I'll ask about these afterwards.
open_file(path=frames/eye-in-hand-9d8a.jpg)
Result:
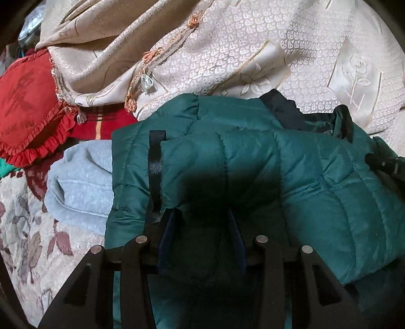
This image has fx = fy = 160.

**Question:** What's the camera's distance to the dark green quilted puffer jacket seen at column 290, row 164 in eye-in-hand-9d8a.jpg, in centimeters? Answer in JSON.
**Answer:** {"answer_cm": 11}

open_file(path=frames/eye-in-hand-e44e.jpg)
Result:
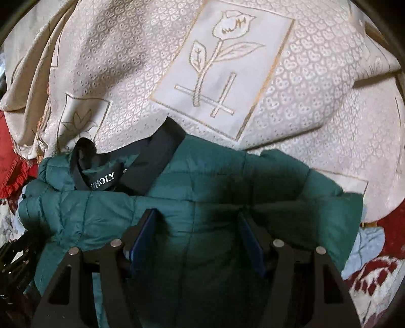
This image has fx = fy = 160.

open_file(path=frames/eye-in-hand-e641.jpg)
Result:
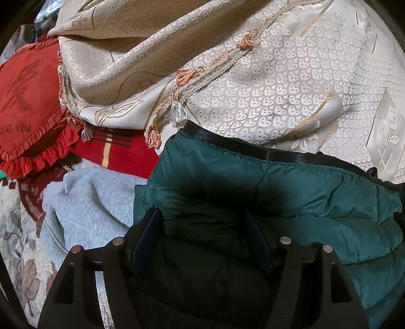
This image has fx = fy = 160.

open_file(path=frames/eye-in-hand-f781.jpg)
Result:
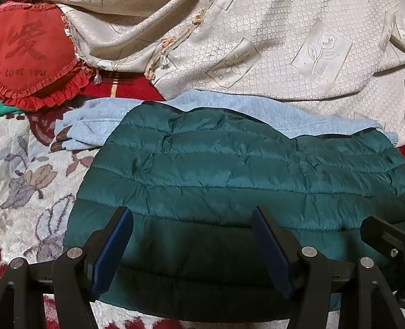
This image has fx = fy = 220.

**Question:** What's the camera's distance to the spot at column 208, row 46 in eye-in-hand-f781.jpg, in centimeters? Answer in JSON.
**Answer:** {"answer_cm": 43}

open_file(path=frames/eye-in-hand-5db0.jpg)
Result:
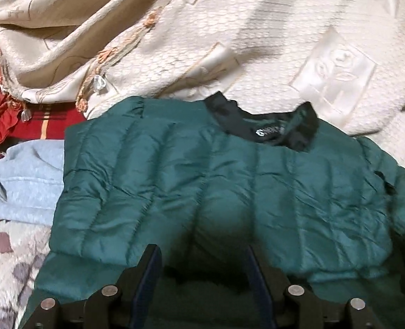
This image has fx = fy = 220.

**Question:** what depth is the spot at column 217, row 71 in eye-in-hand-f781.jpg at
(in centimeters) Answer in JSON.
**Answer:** {"answer_cm": 45}

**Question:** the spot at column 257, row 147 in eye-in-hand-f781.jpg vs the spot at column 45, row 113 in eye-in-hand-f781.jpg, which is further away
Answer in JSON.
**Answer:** {"answer": "spot at column 45, row 113 in eye-in-hand-f781.jpg"}

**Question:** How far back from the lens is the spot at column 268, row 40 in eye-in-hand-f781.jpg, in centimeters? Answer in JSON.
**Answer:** {"answer_cm": 41}

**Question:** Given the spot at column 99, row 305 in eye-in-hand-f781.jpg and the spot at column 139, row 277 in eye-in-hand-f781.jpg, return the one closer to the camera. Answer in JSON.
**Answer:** {"answer": "spot at column 139, row 277 in eye-in-hand-f781.jpg"}

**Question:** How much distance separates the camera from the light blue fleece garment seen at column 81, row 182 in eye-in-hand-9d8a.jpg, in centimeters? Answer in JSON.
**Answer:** {"answer_cm": 17}

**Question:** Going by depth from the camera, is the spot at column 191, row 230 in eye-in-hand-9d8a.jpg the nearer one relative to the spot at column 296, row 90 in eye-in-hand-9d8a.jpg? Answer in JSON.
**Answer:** {"answer": true}

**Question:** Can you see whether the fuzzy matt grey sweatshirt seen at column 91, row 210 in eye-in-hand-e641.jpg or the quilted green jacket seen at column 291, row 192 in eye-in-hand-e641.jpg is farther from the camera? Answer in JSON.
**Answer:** {"answer": "fuzzy matt grey sweatshirt"}

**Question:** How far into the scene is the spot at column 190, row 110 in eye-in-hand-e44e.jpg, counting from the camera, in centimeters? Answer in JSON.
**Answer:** {"answer_cm": 16}

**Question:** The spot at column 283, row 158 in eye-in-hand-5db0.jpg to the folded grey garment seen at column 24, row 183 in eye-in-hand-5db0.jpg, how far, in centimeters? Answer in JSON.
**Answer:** {"answer_cm": 34}

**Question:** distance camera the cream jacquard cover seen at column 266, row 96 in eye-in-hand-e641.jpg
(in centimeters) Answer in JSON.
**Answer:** {"answer_cm": 15}

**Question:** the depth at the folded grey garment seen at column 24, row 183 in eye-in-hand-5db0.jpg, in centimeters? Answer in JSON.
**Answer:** {"answer_cm": 23}

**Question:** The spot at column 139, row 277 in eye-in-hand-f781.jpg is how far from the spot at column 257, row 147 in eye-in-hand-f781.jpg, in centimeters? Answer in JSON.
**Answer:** {"answer_cm": 17}

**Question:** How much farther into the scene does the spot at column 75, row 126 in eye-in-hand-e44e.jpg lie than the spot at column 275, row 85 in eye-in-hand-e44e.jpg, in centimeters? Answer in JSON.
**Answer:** {"answer_cm": 7}

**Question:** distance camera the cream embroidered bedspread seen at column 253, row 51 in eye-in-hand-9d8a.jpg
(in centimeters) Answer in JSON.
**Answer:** {"answer_cm": 15}

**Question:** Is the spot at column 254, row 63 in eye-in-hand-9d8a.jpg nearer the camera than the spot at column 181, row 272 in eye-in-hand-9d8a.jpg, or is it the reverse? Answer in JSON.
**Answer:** {"answer": "spot at column 181, row 272 in eye-in-hand-9d8a.jpg"}

